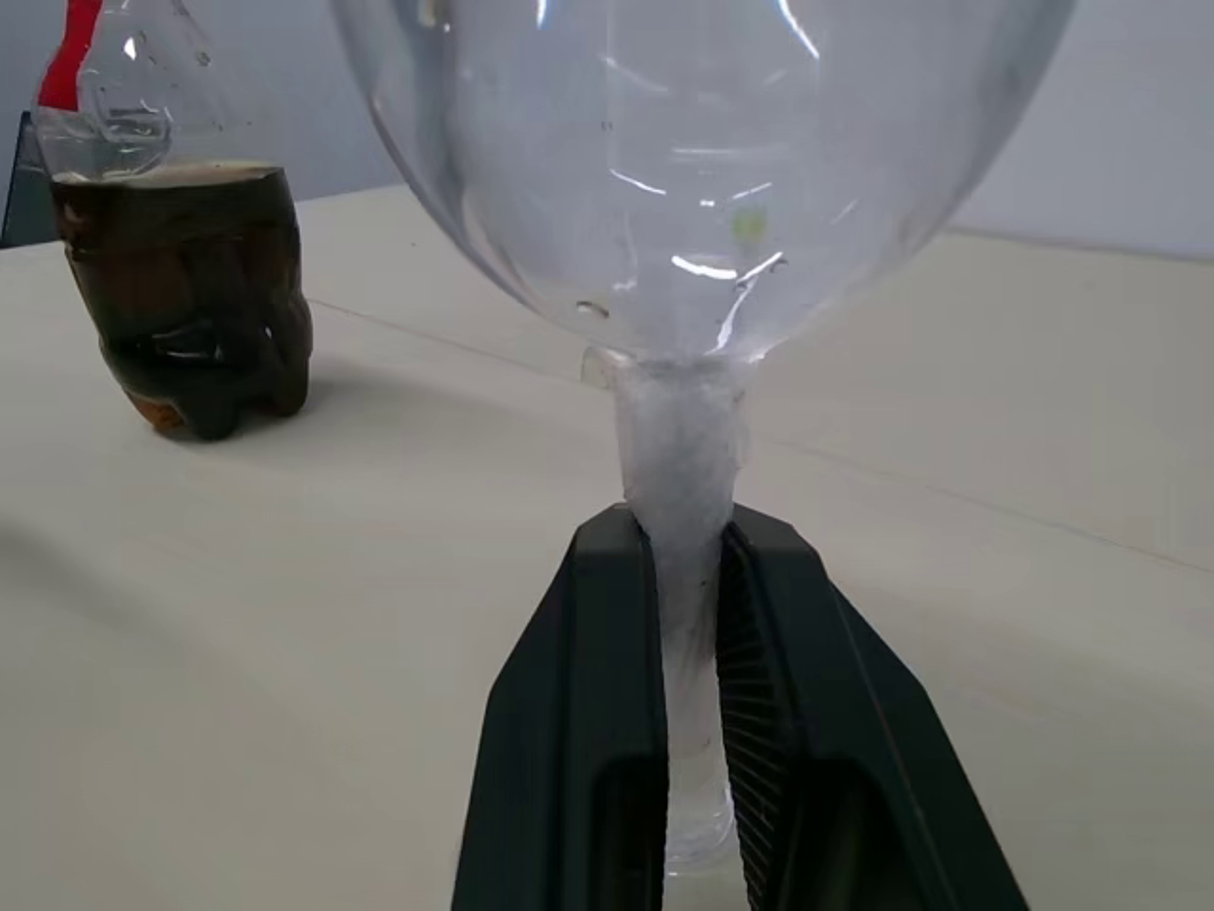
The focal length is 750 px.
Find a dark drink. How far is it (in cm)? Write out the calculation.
Pixel: (183, 255)
Edge pixels: (170, 168), (207, 438)
Apparent span = sqrt((207 - 170)^2 + (438 - 168)^2) = 273 px
Physical span ≈ 9.6 cm
Depth = focal length * physical span / apparent span = 750 * 9.6 / 273 = 26.4 cm
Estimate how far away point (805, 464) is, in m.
0.251
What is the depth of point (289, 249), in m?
0.282
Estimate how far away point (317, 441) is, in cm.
29.0
